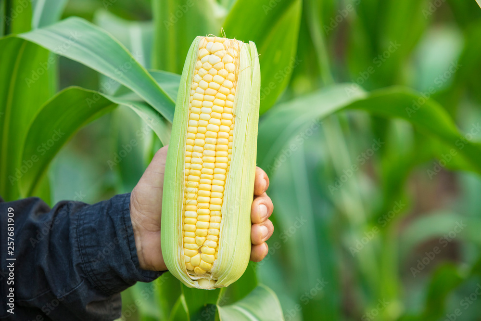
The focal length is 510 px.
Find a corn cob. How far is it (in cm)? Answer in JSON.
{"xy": [211, 163], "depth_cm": 41.1}
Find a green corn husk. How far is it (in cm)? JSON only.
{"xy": [234, 177], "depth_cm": 41.0}
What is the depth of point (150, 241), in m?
0.478
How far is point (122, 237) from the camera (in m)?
0.468
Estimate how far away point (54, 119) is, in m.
0.504
